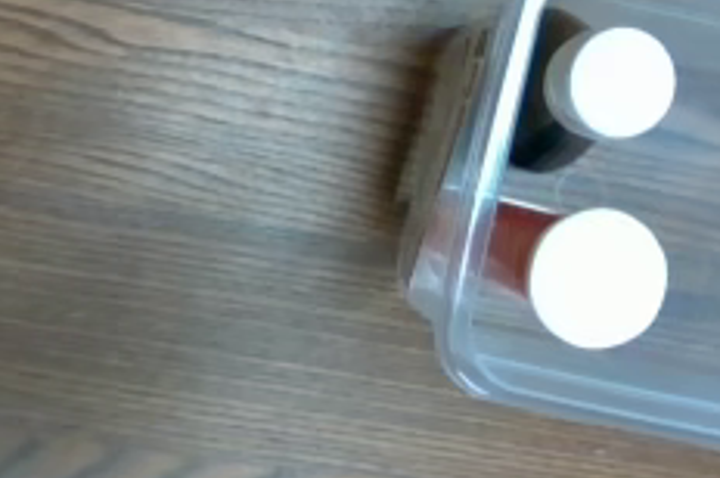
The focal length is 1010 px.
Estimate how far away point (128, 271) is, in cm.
37.5
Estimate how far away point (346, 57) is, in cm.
37.8
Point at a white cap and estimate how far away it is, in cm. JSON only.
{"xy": [600, 256], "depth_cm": 24.6}
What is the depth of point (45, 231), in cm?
37.1
